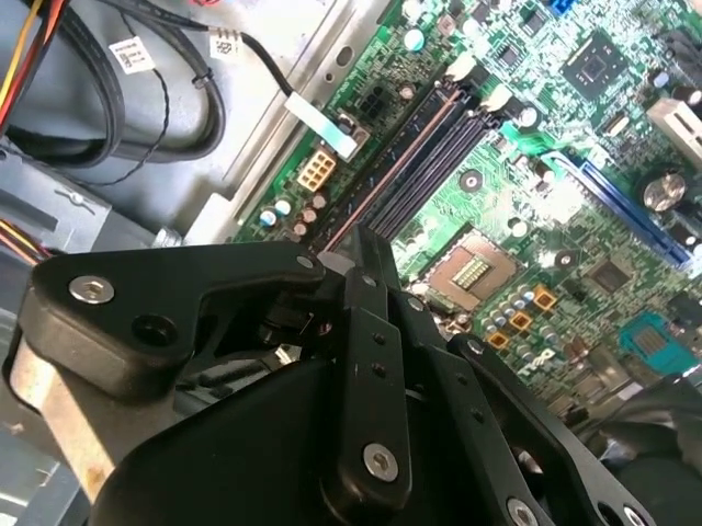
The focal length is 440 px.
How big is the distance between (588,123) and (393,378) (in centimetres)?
18.5

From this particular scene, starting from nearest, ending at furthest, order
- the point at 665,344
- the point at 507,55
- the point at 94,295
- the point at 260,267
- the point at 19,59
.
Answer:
1. the point at 94,295
2. the point at 260,267
3. the point at 19,59
4. the point at 507,55
5. the point at 665,344

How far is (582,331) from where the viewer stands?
26.7 centimetres

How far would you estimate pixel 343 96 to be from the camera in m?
0.198

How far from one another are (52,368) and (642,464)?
24.9 centimetres

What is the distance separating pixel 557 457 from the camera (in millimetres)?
89

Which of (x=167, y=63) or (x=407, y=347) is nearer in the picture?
(x=407, y=347)

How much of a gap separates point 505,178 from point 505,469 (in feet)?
0.569

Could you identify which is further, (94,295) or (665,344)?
(665,344)

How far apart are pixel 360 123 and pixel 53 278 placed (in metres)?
0.160

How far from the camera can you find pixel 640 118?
8.04 inches

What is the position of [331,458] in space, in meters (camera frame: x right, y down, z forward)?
(-0.003, 0.028, 0.062)

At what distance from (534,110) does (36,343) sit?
0.208 metres

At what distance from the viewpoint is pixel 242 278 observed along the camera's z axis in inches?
3.60

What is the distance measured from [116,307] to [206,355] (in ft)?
0.094

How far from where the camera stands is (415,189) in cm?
21.5

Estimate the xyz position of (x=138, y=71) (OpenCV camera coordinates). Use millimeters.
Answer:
(-99, -89, 201)

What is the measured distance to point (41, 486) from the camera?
0.399ft

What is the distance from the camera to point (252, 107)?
0.214m

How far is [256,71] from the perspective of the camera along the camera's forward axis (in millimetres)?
205

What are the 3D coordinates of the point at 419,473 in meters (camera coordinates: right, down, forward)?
(0.012, 0.035, 0.072)

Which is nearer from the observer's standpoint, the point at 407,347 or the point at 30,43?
the point at 407,347

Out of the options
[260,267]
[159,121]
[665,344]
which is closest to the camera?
[260,267]
